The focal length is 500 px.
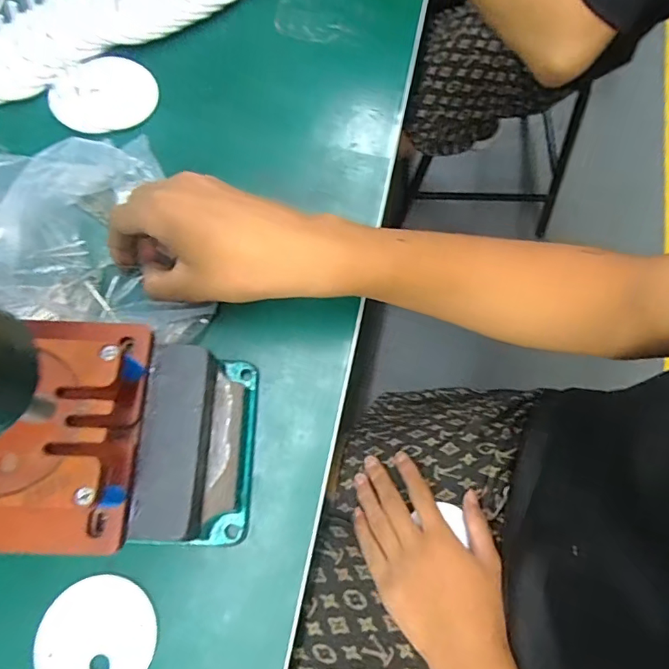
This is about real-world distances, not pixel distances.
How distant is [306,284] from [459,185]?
3.246 feet

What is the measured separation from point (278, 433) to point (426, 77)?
571 mm

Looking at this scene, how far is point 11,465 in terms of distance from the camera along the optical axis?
0.210 m

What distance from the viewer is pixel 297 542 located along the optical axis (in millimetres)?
301

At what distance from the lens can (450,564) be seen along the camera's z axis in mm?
382

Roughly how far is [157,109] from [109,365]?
251 mm

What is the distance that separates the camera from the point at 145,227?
11.13 inches

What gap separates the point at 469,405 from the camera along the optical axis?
1.693 ft

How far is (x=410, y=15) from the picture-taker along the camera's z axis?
1.461ft

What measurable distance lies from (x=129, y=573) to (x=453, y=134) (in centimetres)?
69.5

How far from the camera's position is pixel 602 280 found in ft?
1.053

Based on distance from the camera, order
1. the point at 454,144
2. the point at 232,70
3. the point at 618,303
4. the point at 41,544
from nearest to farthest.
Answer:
the point at 41,544 → the point at 618,303 → the point at 232,70 → the point at 454,144

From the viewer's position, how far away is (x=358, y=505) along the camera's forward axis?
0.448 m

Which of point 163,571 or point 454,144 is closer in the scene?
point 163,571

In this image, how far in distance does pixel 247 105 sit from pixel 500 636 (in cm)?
43.4

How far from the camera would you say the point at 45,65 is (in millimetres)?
385

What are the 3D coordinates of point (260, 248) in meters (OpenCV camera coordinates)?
(-0.041, -0.047, 0.276)

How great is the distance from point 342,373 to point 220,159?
19.0cm

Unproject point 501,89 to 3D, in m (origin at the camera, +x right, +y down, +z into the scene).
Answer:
(0.235, -0.344, 0.708)

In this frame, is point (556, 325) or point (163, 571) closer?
point (163, 571)

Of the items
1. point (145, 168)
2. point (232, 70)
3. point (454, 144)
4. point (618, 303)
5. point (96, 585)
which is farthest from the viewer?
point (454, 144)

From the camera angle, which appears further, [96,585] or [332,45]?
[332,45]

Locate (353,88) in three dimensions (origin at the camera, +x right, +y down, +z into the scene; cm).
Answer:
(1.5, -19.7, 40.4)
